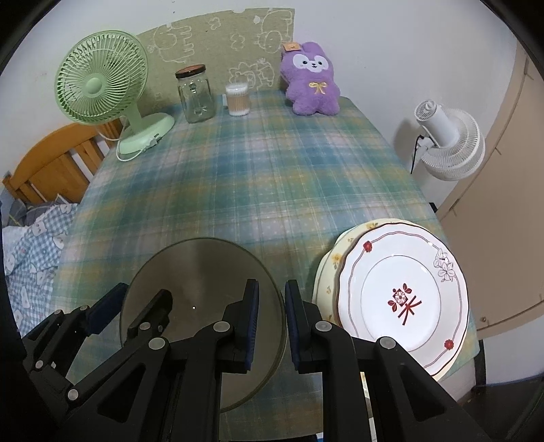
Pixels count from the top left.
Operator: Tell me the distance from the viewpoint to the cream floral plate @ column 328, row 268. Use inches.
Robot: 8.0
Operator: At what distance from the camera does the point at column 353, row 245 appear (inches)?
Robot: 8.0
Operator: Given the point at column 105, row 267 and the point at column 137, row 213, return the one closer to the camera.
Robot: point at column 105, row 267
